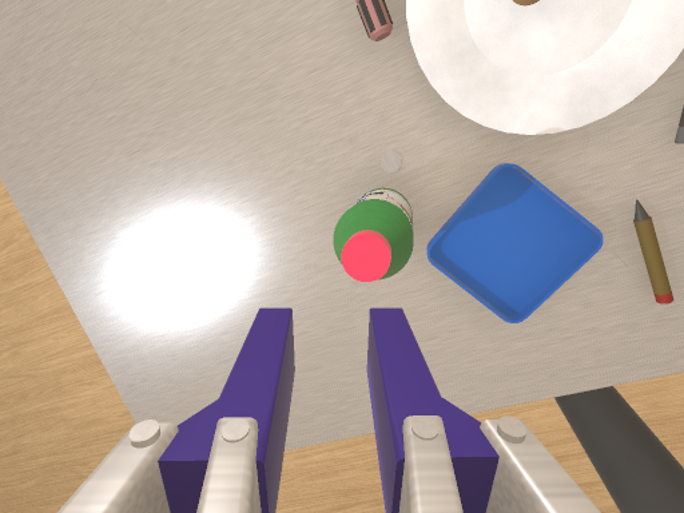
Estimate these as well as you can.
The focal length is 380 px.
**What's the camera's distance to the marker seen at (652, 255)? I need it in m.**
0.323 m

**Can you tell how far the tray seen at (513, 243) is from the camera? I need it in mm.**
349 mm

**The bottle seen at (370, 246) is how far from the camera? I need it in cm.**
22.6 cm

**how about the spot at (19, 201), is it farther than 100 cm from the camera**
no

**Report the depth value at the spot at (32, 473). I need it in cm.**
152.5 cm

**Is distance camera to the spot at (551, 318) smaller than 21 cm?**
no

